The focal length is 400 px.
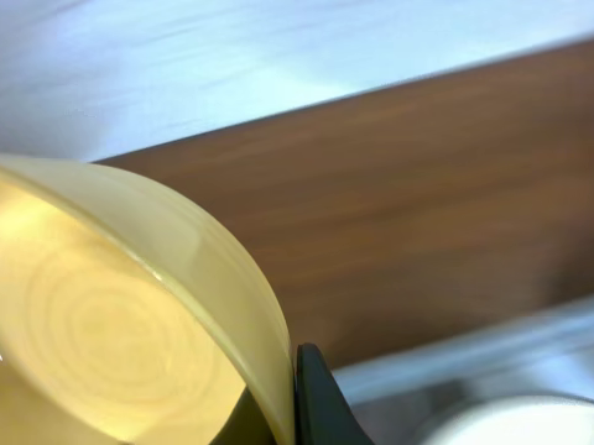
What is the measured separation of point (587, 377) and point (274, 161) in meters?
0.294

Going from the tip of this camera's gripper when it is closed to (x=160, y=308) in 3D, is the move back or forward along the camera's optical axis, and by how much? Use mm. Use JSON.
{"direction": "forward", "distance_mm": 20}

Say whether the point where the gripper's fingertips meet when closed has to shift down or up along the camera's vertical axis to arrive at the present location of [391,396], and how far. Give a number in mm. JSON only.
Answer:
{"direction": "down", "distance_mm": 99}

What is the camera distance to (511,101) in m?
0.342

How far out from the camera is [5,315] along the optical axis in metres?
0.119

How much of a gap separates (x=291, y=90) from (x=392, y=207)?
0.128 meters

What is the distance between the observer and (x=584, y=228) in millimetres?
316

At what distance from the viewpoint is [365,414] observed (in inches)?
12.00

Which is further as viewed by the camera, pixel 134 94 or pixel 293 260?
pixel 293 260

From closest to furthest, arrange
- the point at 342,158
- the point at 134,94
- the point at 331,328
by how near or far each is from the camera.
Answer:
the point at 134,94 < the point at 331,328 < the point at 342,158

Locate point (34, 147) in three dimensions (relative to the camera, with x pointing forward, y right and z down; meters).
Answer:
(0.323, -0.213, -0.061)

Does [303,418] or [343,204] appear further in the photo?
[343,204]

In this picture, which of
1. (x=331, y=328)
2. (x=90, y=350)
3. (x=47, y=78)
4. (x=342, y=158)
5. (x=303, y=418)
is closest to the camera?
(x=303, y=418)

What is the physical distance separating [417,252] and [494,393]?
11.9 centimetres

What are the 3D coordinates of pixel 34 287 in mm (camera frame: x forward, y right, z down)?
(116, -77, 19)

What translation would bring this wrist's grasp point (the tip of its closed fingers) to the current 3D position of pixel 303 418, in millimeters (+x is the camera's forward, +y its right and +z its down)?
(-33, 2, -3)

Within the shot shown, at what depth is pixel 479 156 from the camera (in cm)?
33.6

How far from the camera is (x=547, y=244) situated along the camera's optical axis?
31.6 centimetres

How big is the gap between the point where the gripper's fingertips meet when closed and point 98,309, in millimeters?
61

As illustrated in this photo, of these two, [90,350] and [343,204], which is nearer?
[90,350]

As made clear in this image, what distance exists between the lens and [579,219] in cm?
31.7

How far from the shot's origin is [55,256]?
11.3 centimetres

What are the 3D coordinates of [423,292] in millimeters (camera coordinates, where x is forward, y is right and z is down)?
(319, 101, 55)

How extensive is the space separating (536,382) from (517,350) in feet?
0.084

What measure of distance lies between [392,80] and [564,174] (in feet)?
0.529

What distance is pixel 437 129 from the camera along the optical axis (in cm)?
34.4

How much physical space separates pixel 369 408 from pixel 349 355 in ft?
0.136
